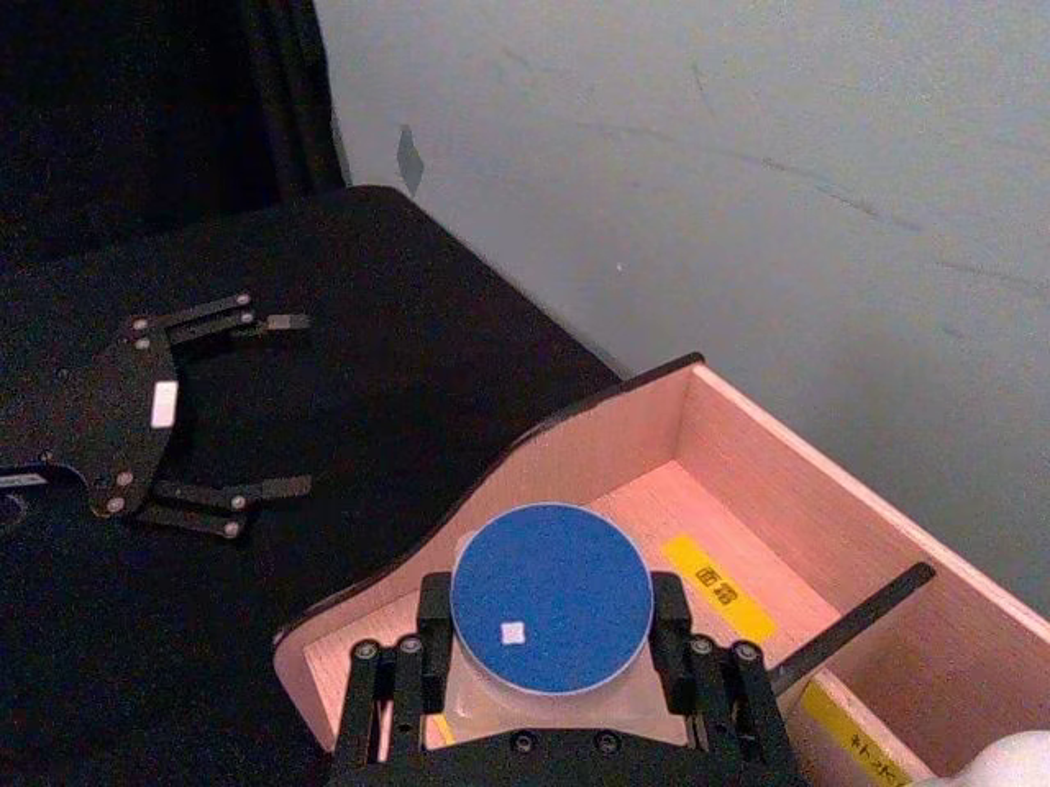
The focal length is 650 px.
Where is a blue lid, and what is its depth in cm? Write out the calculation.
Location: (553, 599)
Edges: (450, 600), (653, 600)
Size in pixels = 653 − 450 = 203 px
True size ≈ 4.6 cm
Depth = focal length × true size ÷ size in pixels = 650 × 4.6 ÷ 203 = 14.7 cm
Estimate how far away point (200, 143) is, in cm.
73.5
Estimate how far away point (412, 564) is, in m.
0.235
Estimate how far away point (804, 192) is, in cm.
29.1
